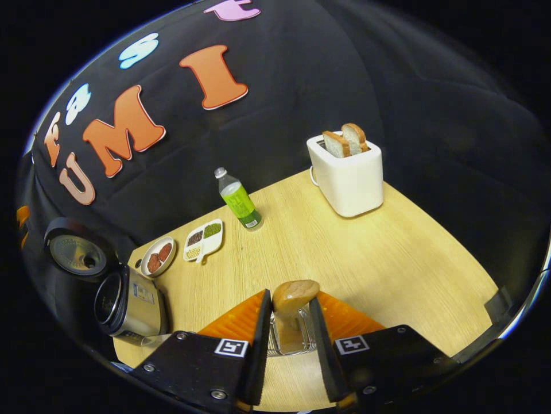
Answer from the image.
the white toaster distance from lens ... 33.2 centimeters
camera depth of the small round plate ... 58.2 centimeters
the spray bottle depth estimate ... No spray bottle in view
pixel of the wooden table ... 375,259
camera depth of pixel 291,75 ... 48.3 centimeters
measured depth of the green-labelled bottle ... 45.1 centimeters
